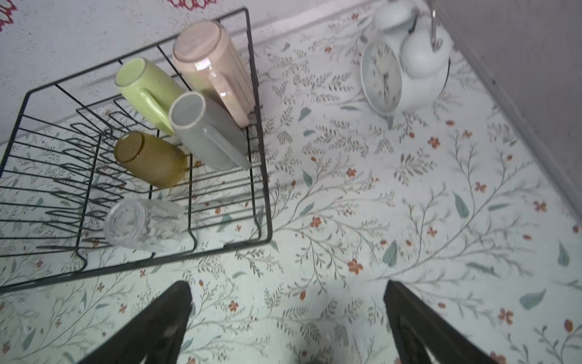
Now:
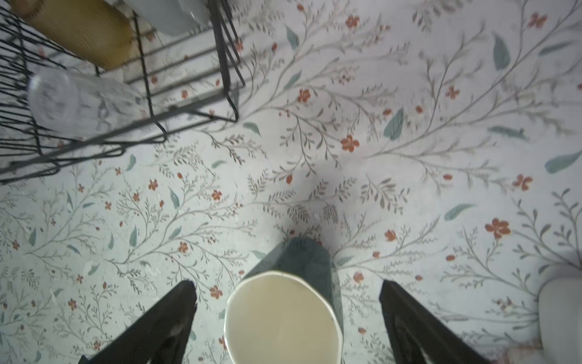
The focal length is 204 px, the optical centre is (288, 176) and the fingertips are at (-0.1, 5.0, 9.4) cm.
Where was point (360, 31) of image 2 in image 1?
[357, 179]
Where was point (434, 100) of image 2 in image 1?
[419, 236]
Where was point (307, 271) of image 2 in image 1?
out of view
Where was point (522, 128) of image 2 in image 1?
[492, 266]
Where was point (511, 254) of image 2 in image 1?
out of view
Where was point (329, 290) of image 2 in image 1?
out of view
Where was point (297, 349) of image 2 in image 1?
out of view
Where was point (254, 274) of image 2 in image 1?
out of view
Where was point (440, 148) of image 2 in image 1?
[430, 277]
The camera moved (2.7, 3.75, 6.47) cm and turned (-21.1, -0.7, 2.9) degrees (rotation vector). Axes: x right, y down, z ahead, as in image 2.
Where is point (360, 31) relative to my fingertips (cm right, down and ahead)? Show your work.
In image 1: (357, 179)
Lens distortion: small, but non-square pixels can throw off triangulation
Depth by eye: about 22.6 cm
Right of the camera: about 7.9 cm
Down from the camera: about -15.1 cm
Offset = (right, down, depth) - fingertips = (7.9, -15.1, 22.6) - (-0.1, 5.0, 9.4) = (8.0, -20.1, 13.2) cm
Would closing now pinch that exact spot? no
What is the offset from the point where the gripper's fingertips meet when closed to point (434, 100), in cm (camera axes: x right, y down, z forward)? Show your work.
In image 1: (419, 236)
Lens distortion: small, but non-square pixels can throw off triangulation
Depth by eye: about 21.0 cm
Right of the camera: about 15.1 cm
Down from the camera: about -7.4 cm
Offset = (right, down, depth) - fingertips = (15.1, -7.4, 21.0) - (-0.1, 5.0, 9.4) = (15.2, -12.4, 11.6) cm
Would closing now pinch that exact spot? no
